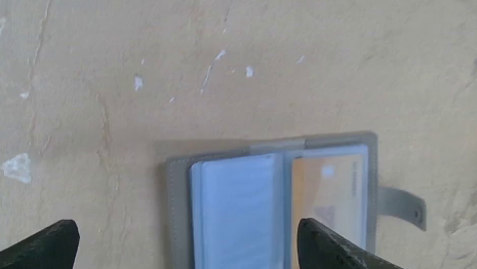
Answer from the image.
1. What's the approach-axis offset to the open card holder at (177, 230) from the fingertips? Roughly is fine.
Around 6 cm forward.
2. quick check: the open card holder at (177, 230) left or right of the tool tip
Left!
